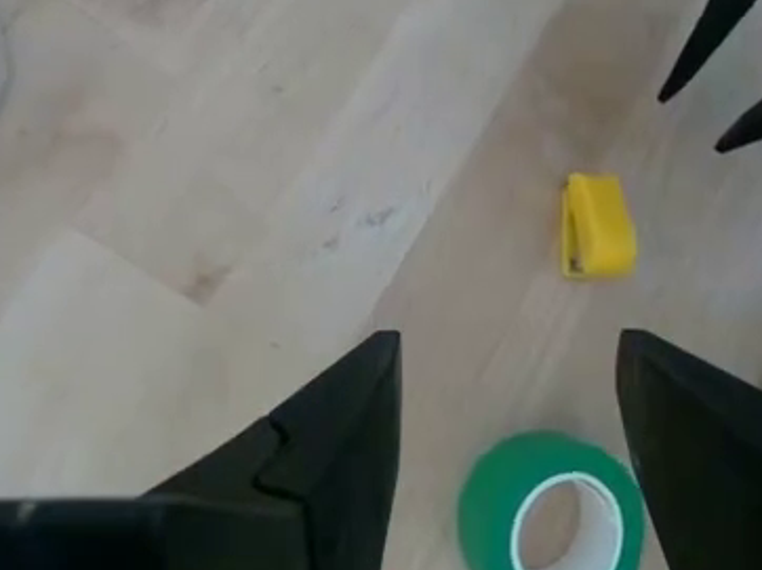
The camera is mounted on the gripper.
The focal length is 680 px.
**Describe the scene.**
A camera looks down at a pale wooden surface with dark gripper jaws at the bottom of the view. A small yellow object and a green roll with a white core rest on the wood. Two more dark pointed tips reach in from the upper right.

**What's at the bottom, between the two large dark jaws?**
A green roll of tape

**In the hand cam, gripper up or down to aim squarely at the green roll seen at (493, 505)?**
down

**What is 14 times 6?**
14 times 6 is 84.

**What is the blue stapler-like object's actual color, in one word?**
Yellow

**Distance from the jaw tips to the green roll seen at (493, 505) along the approach axis, in mm? Just the number.**
84

